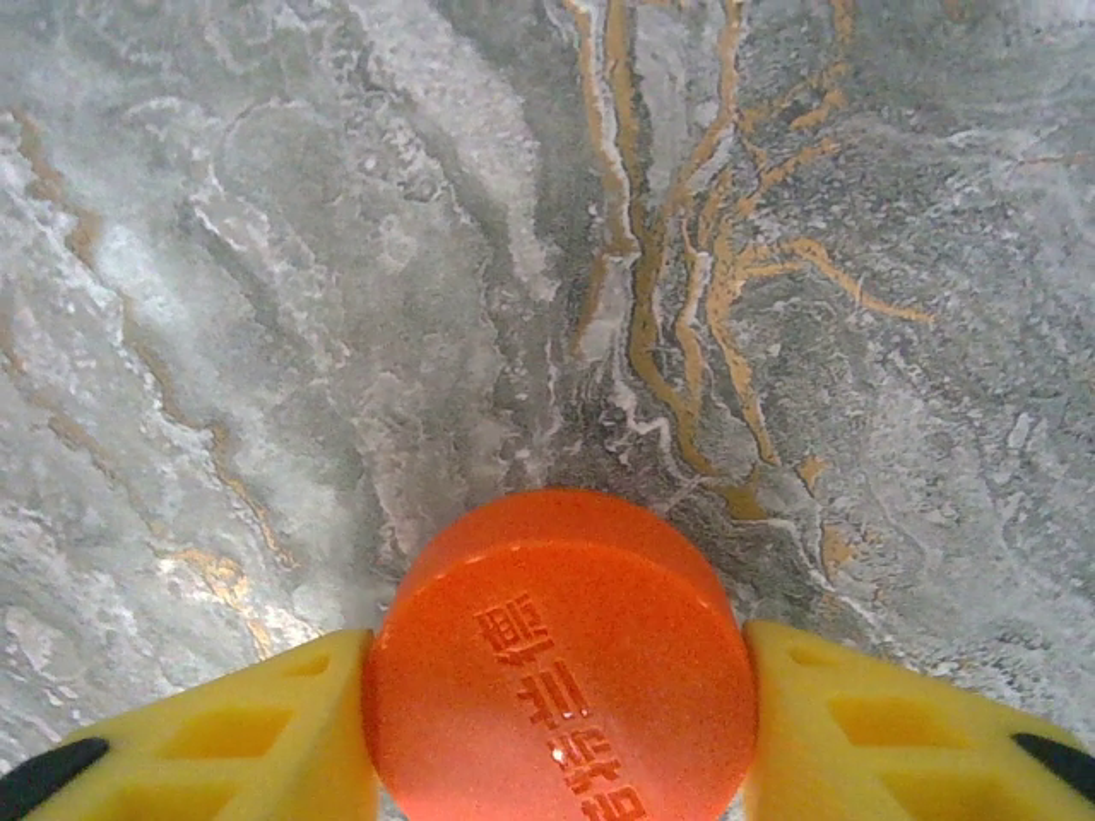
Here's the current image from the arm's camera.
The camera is 9.1 cm above the tabletop.
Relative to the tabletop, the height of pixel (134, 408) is 0.0 cm.
